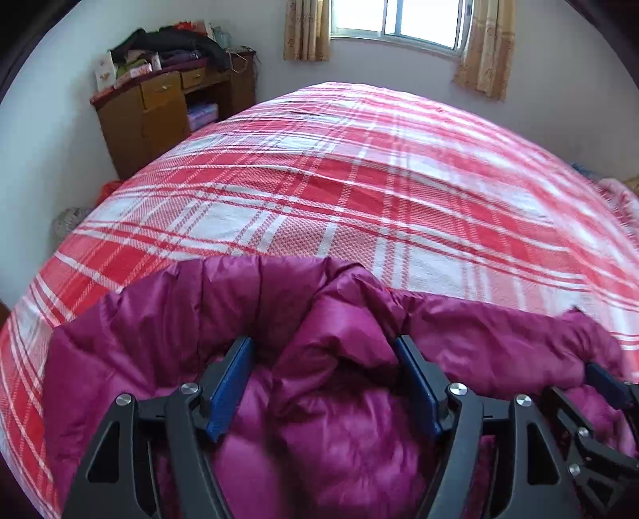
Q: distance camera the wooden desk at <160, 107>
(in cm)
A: Roughly 84.2 cm.
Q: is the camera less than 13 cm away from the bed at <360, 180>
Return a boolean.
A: False
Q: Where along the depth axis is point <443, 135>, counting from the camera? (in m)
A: Around 0.360 m.
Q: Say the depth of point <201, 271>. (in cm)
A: It's 10.7 cm away.
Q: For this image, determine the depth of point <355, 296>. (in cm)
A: The depth is 10.6 cm.
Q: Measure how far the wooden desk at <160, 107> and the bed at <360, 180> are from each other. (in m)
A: About 1.318 m.
